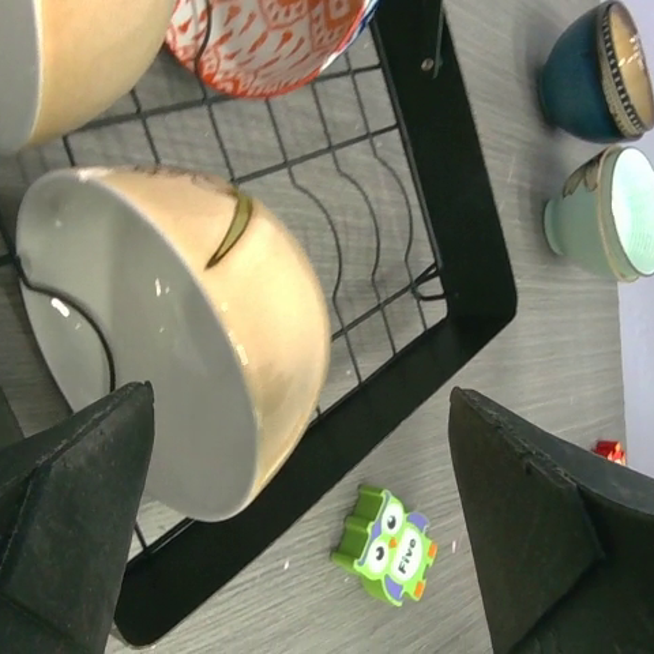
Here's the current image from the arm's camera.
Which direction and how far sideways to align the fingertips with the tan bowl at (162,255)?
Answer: 3.3 cm to the left
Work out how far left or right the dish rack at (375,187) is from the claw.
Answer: 4.2 cm to the right
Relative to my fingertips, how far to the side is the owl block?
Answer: 4.8 cm to the right
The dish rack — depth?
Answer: 35.3 cm
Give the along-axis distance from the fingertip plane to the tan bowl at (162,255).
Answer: 2.3 cm
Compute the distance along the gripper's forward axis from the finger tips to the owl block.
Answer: 3.8 cm
